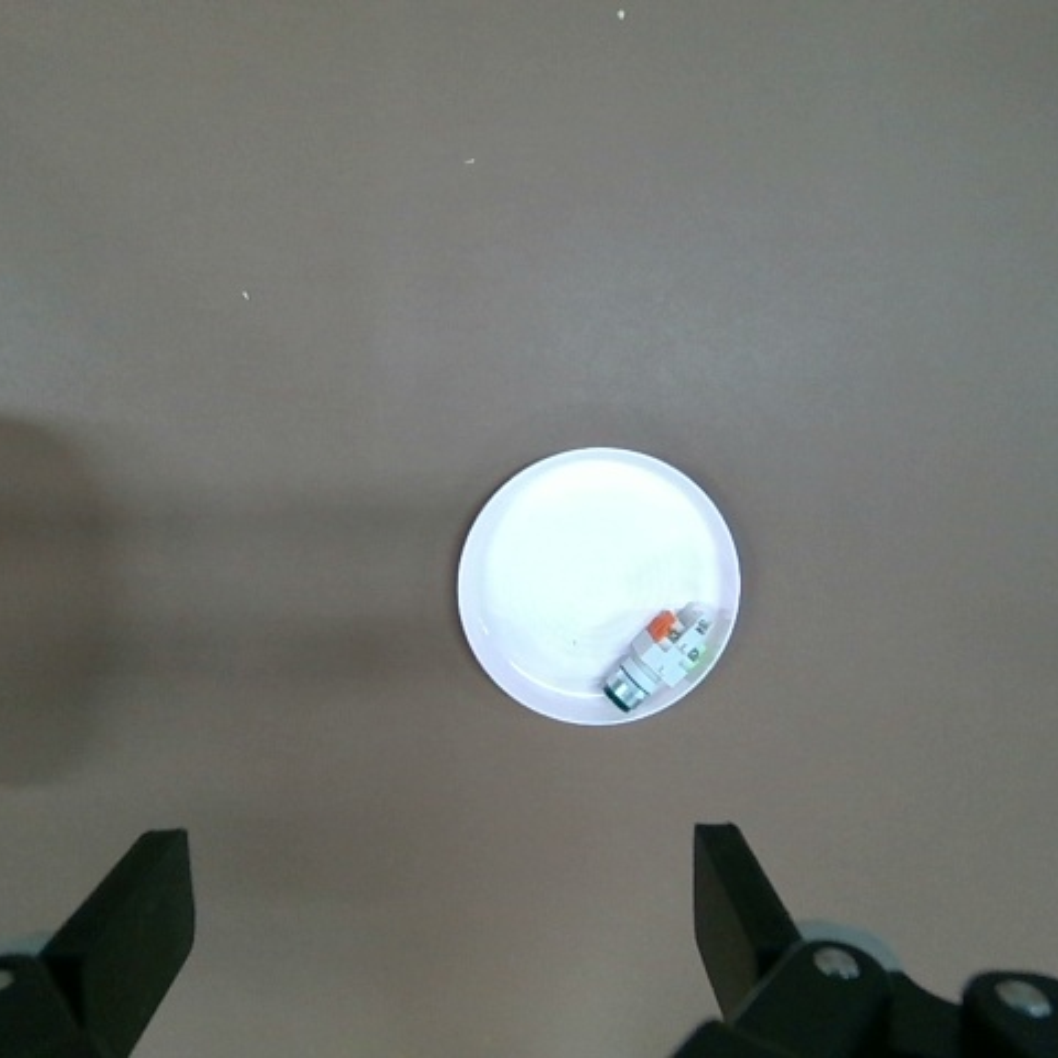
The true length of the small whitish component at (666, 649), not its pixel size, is 8.8 cm.
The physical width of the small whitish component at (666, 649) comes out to 4.1 cm.
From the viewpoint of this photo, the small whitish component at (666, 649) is 54.5 cm away.
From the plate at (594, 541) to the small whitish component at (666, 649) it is 8.4 cm.
